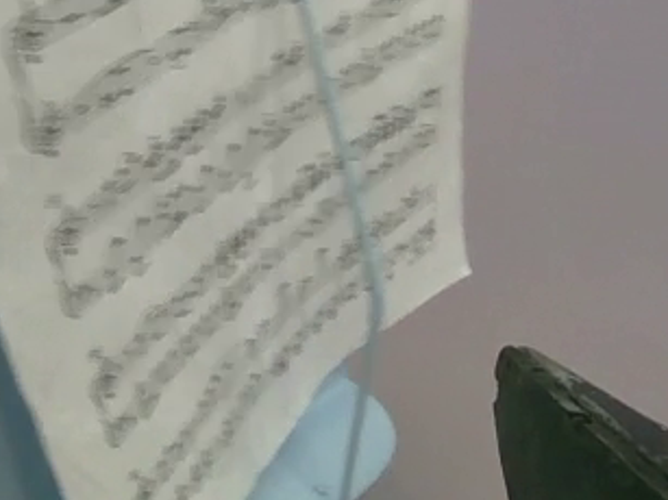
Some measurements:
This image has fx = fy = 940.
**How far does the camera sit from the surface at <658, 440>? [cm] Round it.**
Estimated at 11cm.

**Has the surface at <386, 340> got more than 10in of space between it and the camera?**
yes

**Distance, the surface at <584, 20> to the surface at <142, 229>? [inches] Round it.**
Estimated: 20in.

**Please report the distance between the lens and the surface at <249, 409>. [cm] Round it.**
29cm.

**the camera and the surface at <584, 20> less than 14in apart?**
no

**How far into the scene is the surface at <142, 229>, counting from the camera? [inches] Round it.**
The camera is 9in from the surface at <142, 229>.

